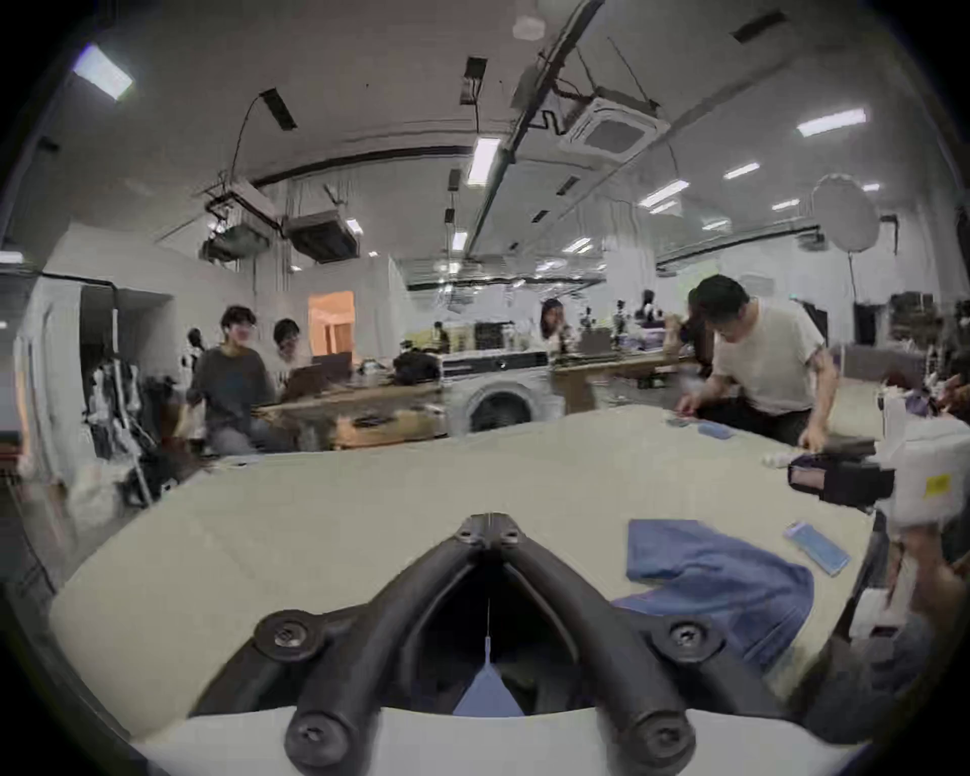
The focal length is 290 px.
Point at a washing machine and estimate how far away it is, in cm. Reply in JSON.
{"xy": [493, 389], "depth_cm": 150.3}
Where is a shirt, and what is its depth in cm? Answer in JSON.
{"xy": [234, 384], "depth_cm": 126.0}
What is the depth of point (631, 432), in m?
0.932
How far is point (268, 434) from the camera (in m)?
1.363
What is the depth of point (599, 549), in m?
0.409
